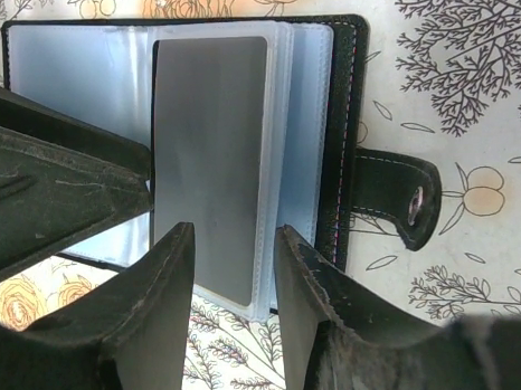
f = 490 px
So how long's the grey card? I need it in cm.
Answer: I'd say 8.5 cm.
Can you estimate how far the grey card near column 209, row 75 is from the wallet near column 233, row 93? I need it in cm.
Answer: Approximately 1.2 cm.
